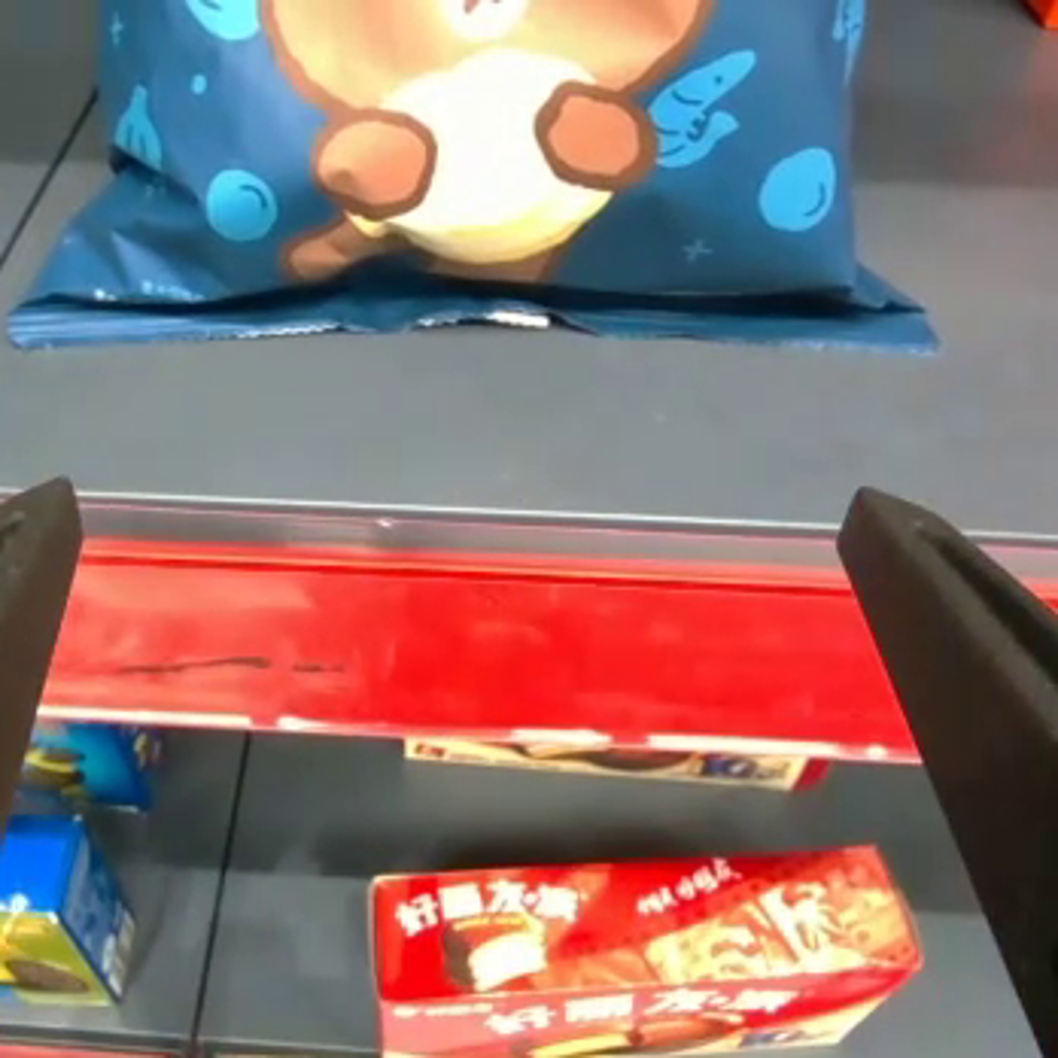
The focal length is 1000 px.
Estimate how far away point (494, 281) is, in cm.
22.8
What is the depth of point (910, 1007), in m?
0.488
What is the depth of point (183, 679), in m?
0.209
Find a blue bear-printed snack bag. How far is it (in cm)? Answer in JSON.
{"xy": [405, 162], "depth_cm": 19.9}
